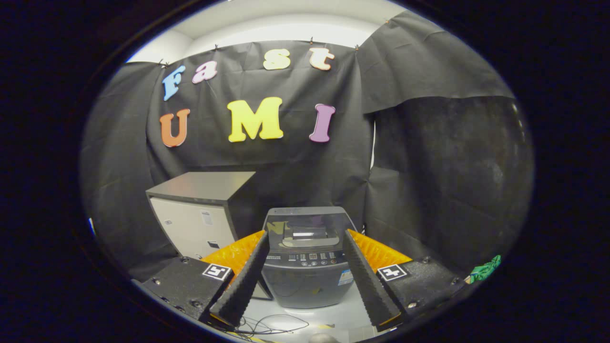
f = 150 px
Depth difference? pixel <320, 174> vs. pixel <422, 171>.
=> By about 0.492 m.
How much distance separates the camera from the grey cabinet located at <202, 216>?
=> Close to 0.369 m.
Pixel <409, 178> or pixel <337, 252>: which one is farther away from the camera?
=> Looks like pixel <409, 178>.
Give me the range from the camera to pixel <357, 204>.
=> Approximately 1.059 m.
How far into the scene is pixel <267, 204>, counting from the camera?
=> 1.070 m, roughly.
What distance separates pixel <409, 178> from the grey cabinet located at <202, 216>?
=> I'd say 0.916 m.
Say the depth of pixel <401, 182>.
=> Roughly 0.746 m.
